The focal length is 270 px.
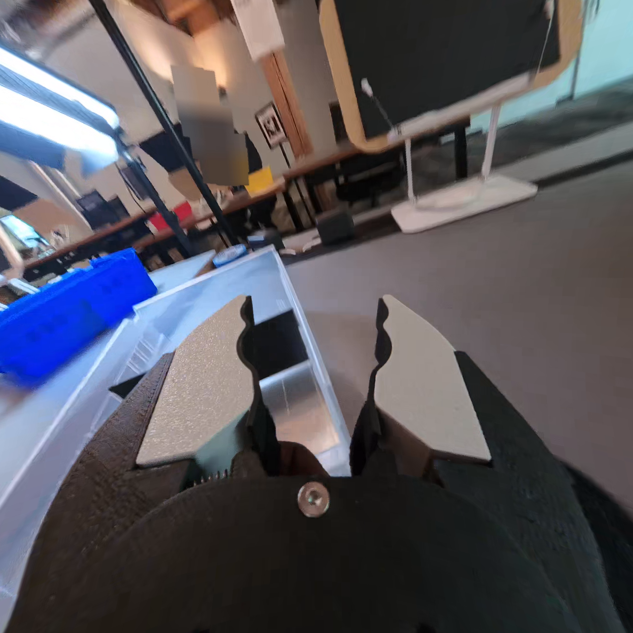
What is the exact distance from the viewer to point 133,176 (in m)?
2.498

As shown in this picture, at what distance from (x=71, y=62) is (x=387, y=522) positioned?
598.1cm

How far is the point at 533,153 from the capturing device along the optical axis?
2.527 m

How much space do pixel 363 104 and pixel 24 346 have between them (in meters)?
0.686

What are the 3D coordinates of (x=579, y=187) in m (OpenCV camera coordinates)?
(0.411, -0.201, 0.414)

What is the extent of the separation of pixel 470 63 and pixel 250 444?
574 millimetres

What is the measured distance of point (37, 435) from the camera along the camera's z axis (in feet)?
1.061

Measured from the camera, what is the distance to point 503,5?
0.368m

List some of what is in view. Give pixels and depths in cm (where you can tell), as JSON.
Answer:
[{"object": "blue bin", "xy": [68, 315], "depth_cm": 49.1}, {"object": "clear plastic bin", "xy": [301, 325]}]

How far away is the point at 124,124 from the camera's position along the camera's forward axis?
399.5 cm

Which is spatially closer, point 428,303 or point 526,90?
point 428,303

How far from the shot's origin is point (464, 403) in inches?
2.83

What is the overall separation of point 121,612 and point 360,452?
18.7cm

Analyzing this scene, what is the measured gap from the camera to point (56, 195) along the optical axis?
4.423 metres

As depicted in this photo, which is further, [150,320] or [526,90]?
[526,90]

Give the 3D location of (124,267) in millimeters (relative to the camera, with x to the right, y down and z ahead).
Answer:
(-409, -104, 567)

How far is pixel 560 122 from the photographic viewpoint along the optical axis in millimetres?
2983

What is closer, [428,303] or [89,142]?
[428,303]
